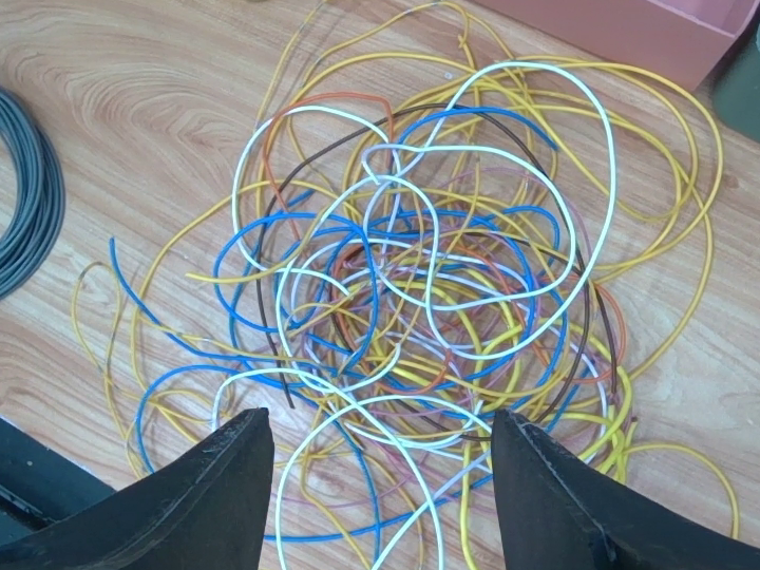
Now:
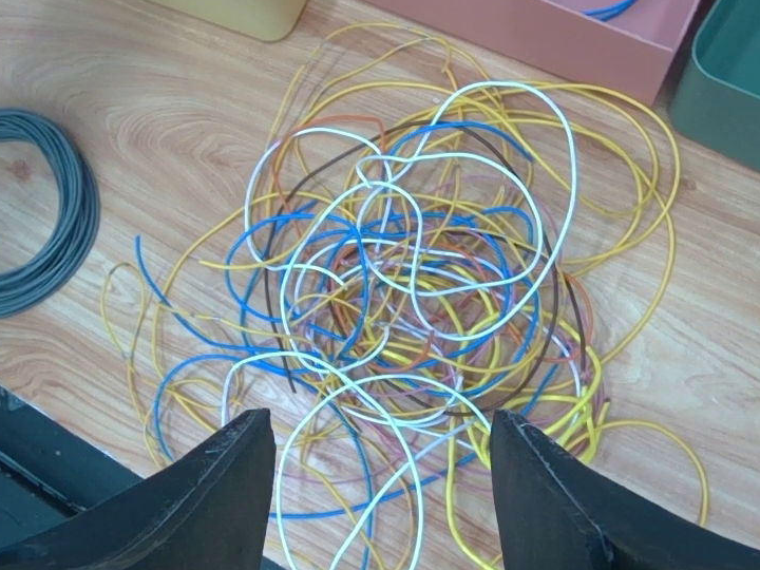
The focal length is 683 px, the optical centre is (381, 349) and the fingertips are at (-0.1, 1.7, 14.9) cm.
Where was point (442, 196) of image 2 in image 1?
[456, 191]
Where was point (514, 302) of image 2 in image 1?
[541, 317]
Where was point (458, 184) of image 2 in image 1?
[474, 175]
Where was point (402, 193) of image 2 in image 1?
[413, 189]
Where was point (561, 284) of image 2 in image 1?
[591, 296]
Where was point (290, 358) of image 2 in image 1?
[289, 374]
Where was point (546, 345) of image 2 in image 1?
[575, 365]
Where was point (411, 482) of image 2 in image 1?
[421, 505]
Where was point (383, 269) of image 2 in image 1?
[393, 277]
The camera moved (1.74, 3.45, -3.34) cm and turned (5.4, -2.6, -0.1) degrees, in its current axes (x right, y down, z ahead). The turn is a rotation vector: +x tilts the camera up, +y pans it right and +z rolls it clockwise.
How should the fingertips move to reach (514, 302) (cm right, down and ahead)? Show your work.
Match in image 1: (541, 317)
Lens distortion: small
Corrected for the turn = (541, 317) rotated by (-5.4, 2.6, 0.1) degrees = (574, 382)
Shift in y = 382 - 302 = 80 px
Pixels from centre = 382 - 349 = 33 px
Depth = (focal length * move down - pixels from centre * move ahead) / shift = (683 * 3.45 - 33 * (-3.34)) / 80 = (2356.35 - (-110.22)) / 80 = 2466.57 / 80 = 30.8 cm
Right of the camera = (x - centre x) * depth / focal length = (514 - 381) * 30.8 / 683 = 6.0 cm
Down from the camera = (y - centre y) * depth / focal length = (302 - 349) * 30.8 / 683 = -2.1 cm
From the fingertips = (right, down, depth) - fingertips = (6.0, -2.1, 30.8) - (-0.1, 1.7, 14.9) = (6.1, -3.8, 15.9) cm
If I closed now, would that point be between the fingertips? no
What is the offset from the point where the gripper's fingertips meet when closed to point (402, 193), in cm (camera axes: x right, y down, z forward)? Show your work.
Match in image 1: (413, 189)
Lens distortion: small
Corrected for the turn = (413, 189) rotated by (-5.4, 2.6, 0.1) degrees = (444, 255)
Shift in y = 255 - 193 = 62 px
Pixels from centre = 255 - 349 = -94 px
Depth = (focal length * move down - pixels from centre * move ahead) / shift = (683 * 3.45 - (-94) * (-3.34)) / 62 = (2356.35 - 313.96) / 62 = 2042.39 / 62 = 32.9 cm
Right of the camera = (x - centre x) * depth / focal length = (402 - 381) * 32.9 / 683 = 1.0 cm
Down from the camera = (y - centre y) * depth / focal length = (193 - 349) * 32.9 / 683 = -7.5 cm
From the fingertips = (right, down, depth) - fingertips = (1.0, -7.5, 32.9) - (-0.1, 1.7, 14.9) = (1.1, -9.2, 18.0) cm
If I closed now, would that point be between the fingertips? no
